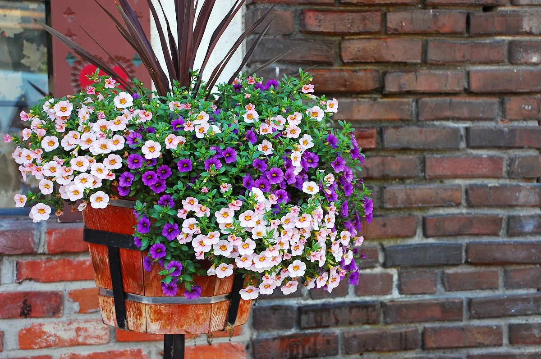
From the image, estimate how long the red brick @ (63, 334) really is.
A) 0.7 feet B) 1.1 feet

A

How far is the dark brown brick @ (381, 51) located from the red brick @ (63, 334)?
A) 6.5 feet B) 3.5 feet

B

Check the length of the dark brown brick @ (381, 51).
A) 0.7 feet B) 0.3 feet

A

i need the depth for the red brick @ (63, 334)
A) 25.3 feet B) 52.0 feet C) 12.3 feet D) 6.0 feet

D

